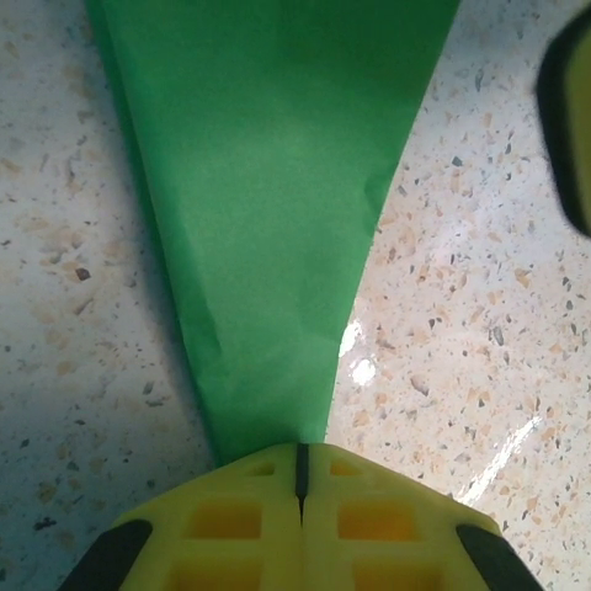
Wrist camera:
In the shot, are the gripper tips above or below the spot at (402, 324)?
below
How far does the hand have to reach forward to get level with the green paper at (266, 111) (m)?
0.024 m
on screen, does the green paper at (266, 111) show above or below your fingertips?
above
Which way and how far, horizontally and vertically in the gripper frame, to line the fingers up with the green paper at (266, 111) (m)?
left by 0.007 m; up by 0.063 m
